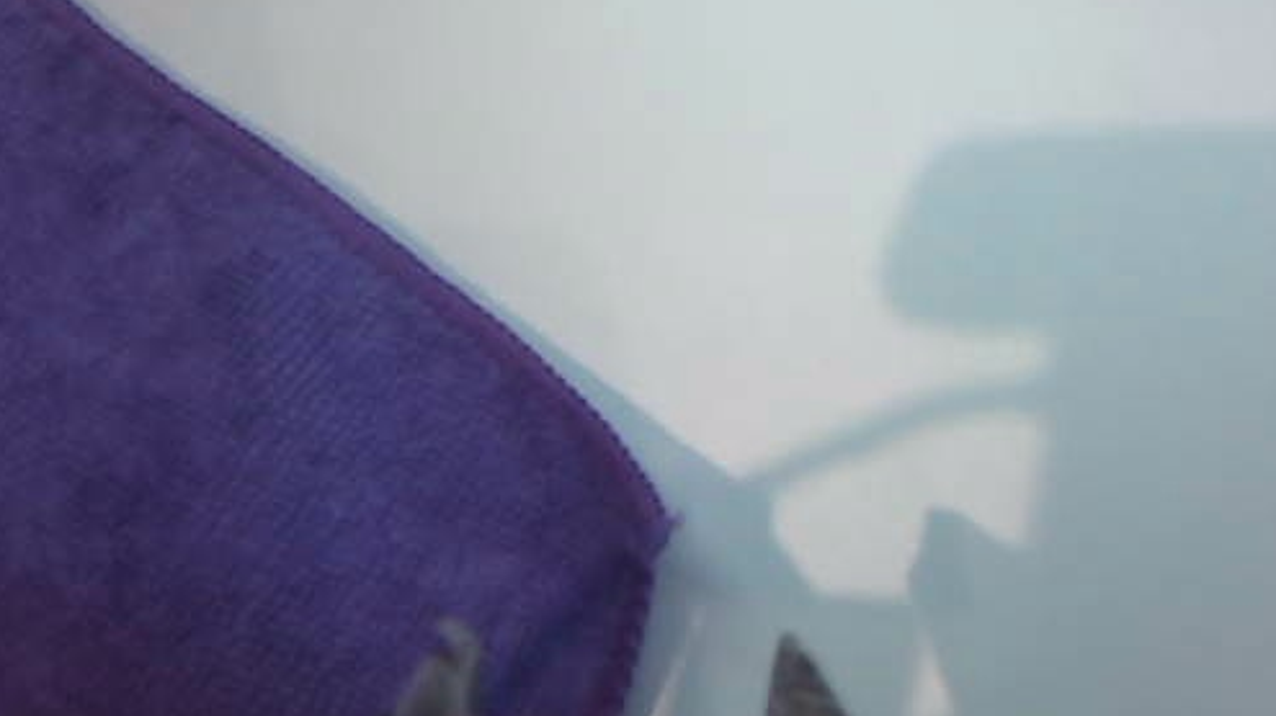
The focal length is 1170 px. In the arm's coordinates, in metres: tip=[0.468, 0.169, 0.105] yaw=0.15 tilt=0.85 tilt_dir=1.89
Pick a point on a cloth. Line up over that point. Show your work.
Cloth: at (220, 449)
Going straight down, the gripper lands at: (761, 603)
Error right in the image ≈ -0.074 m
Error up in the image ≈ 0.018 m
Image right, in the arm's axes = (cos(yaw), sin(yaw)) = (cos(0.15), sin(0.15)) = (0.989, 0.149)
Image up, in the arm's axes = (-sin(yaw), cos(yaw)) = (-0.149, 0.989)
Move = error right · image right + error up · image up = -0.074 · (0.989, 0.149) + 0.018 · (-0.149, 0.989) = (-0.076, 0.007) m
New position = tip + move = (0.468, 0.169) + (-0.076, 0.007) = (0.392, 0.176) m
Length of the move = √((-0.076)² + 0.007²) = 0.076 m
Lined up already (within 0.02 m)? 0.076 ≥ 0.02, so no
